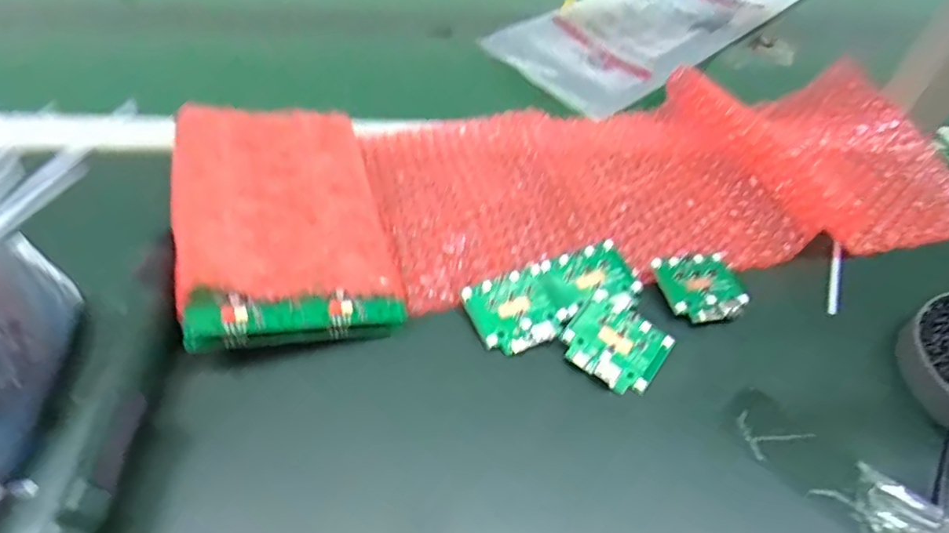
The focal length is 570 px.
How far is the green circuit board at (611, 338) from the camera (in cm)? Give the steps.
Edge pixels: (577, 313), (659, 369)
Actual size: about 6.2 cm
Size in pixels = sqrt((659 - 577)^2 + (369 - 313)^2) = 99 px
Distance = focal length * actual size / size in pixels = 570 * 6.2 / 99 = 35.7 cm
